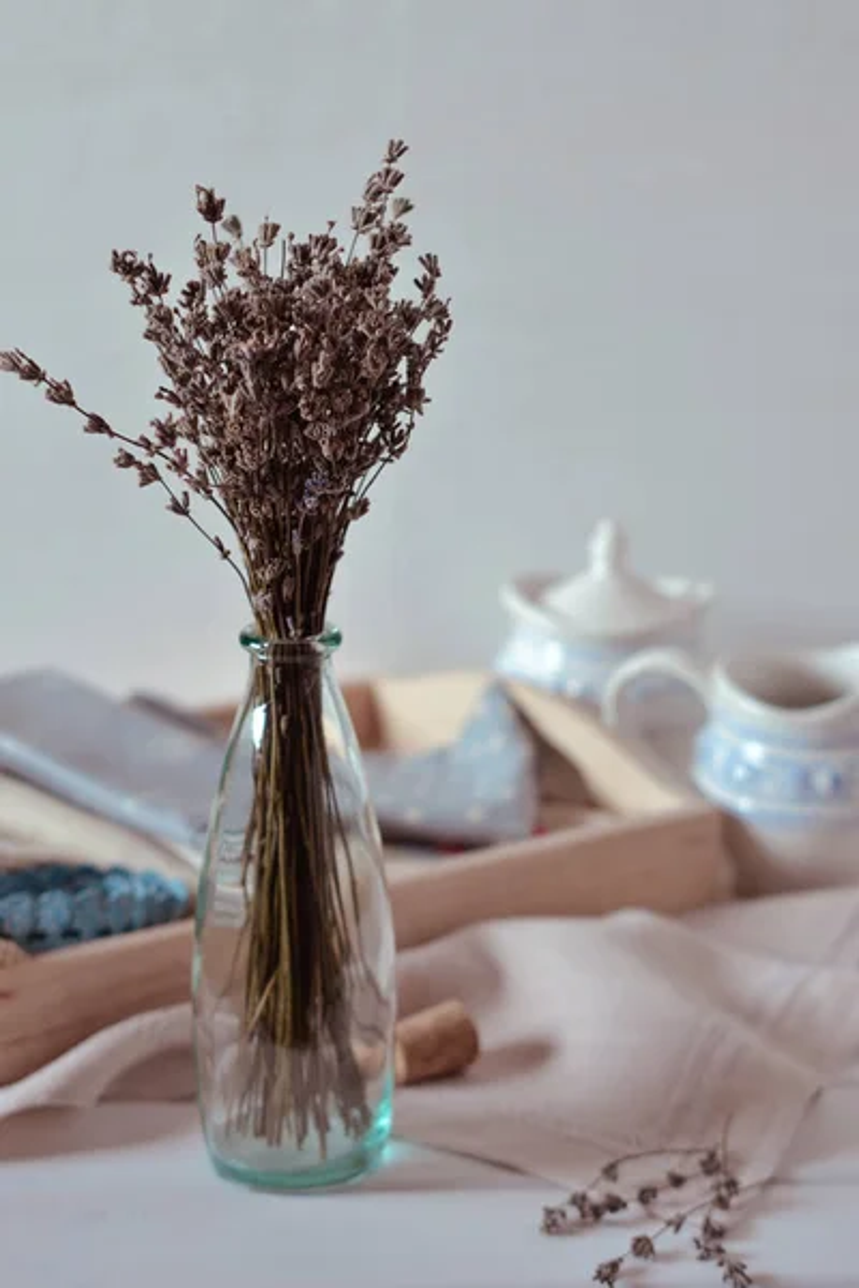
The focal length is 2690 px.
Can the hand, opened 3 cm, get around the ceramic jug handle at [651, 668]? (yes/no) no
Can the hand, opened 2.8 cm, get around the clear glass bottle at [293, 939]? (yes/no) no
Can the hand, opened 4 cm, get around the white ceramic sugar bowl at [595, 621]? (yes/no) no
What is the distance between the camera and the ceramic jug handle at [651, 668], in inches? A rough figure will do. 47 in
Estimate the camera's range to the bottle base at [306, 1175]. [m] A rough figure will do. 0.91 m
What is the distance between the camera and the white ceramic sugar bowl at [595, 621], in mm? 1267 mm
